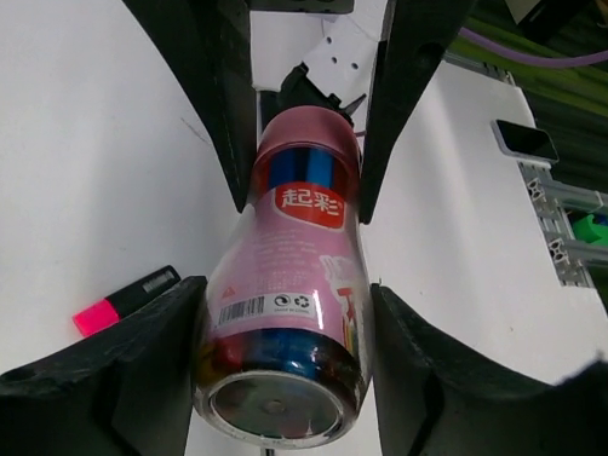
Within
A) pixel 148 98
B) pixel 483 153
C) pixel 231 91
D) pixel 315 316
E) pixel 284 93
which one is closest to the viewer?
pixel 315 316

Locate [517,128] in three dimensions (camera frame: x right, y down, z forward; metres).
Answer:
(0.411, -0.191, 0.914)

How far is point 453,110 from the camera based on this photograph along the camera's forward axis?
33.94 inches

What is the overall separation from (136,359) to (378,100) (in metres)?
0.100

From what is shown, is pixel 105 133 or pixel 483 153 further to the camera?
pixel 483 153

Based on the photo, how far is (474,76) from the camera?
0.952m

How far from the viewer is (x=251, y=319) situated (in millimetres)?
110

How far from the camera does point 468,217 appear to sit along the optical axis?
737mm

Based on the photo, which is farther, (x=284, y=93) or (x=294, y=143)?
(x=284, y=93)

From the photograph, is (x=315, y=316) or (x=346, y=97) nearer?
(x=315, y=316)

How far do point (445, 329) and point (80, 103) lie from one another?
1.704 feet

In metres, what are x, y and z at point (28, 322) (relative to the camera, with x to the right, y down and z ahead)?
(-0.242, 0.083, 0.413)

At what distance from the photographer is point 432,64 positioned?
13.1 cm

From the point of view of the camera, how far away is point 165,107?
589 millimetres

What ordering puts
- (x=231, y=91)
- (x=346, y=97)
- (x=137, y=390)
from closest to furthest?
(x=137, y=390)
(x=231, y=91)
(x=346, y=97)

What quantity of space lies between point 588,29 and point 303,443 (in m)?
4.658

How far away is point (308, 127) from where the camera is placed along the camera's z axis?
0.177 m

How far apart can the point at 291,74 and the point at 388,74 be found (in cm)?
39.6

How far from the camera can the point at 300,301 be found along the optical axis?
0.372ft

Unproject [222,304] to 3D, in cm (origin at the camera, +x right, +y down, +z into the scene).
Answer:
(-2.0, 1.9, 11.8)

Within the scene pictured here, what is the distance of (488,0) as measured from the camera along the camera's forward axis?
10.468ft

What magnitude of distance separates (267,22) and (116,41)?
0.239 metres

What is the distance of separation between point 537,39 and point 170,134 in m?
3.384
